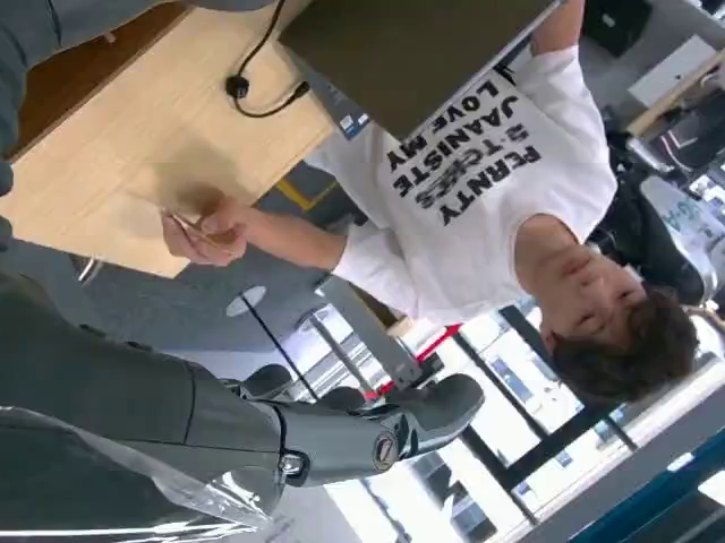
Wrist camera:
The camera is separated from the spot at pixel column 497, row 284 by 0.857 m.
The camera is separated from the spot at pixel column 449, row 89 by 0.318 m.
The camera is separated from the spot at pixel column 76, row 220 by 0.492 m.
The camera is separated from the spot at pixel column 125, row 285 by 2.014 m.
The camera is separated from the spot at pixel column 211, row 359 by 3.357 m.
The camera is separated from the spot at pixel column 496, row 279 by 0.854 m.
